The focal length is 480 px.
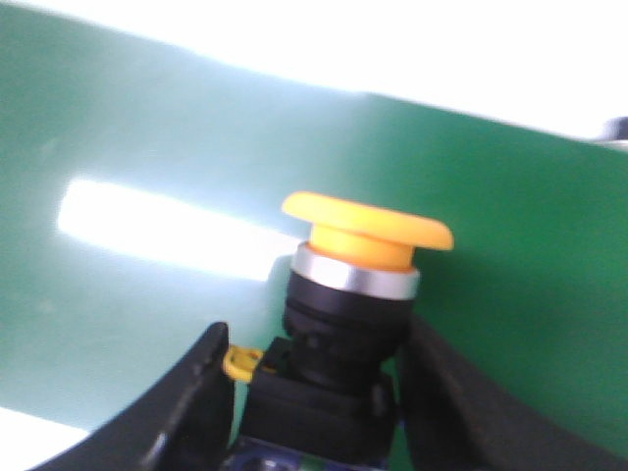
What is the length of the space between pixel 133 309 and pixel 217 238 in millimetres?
40

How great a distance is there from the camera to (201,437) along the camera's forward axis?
0.070m

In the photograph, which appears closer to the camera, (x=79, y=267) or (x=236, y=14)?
(x=79, y=267)

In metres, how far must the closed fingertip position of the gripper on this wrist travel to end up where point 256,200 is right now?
0.078

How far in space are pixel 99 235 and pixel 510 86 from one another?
0.183 metres

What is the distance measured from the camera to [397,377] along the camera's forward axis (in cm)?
8.6

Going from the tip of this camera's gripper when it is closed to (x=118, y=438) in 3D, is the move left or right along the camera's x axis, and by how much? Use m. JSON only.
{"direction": "left", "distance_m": 0.030}

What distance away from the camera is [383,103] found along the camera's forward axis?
180 millimetres

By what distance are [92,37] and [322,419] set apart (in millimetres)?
163

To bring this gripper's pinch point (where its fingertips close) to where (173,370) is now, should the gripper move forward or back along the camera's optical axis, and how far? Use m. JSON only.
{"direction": "back", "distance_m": 0.023}

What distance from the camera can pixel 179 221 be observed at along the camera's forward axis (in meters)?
0.179

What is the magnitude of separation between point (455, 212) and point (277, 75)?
3.31 inches

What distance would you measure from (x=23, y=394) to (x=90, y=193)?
3.07 inches

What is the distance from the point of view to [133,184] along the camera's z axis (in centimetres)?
18.0

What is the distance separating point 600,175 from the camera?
179 mm

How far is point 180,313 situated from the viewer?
0.179 meters

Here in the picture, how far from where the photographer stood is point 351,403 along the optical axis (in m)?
0.092

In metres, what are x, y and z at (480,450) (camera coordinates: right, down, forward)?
(0.022, 0.030, 0.064)

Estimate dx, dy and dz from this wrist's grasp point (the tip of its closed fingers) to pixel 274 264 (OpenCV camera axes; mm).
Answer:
(-17, -17, 61)

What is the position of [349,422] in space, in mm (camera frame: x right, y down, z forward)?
(6, 37, 90)

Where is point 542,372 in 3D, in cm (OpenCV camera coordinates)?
(8.2, 5.4, 17.7)

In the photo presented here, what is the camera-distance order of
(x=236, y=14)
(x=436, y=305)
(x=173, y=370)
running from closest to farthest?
(x=173, y=370)
(x=436, y=305)
(x=236, y=14)

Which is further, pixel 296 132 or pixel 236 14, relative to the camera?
pixel 236 14

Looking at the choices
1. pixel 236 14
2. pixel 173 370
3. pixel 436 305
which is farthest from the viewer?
pixel 236 14

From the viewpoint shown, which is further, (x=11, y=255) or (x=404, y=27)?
(x=404, y=27)

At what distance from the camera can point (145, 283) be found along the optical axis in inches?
7.05

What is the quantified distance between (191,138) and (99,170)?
0.036 meters
